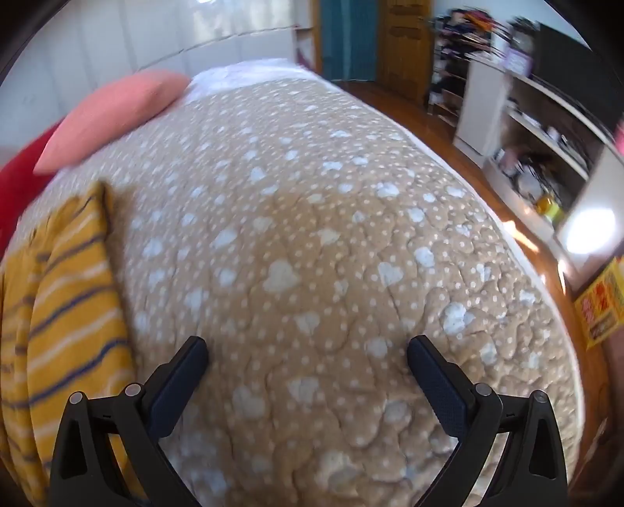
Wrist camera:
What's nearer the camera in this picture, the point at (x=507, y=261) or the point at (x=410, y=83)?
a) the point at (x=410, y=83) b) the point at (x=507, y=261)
b) the point at (x=507, y=261)
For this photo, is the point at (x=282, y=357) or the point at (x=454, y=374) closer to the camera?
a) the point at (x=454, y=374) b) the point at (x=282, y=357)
a) the point at (x=454, y=374)
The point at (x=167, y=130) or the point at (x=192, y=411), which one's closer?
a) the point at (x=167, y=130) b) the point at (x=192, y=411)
b) the point at (x=192, y=411)
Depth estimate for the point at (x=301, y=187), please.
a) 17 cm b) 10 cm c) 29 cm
a) 17 cm
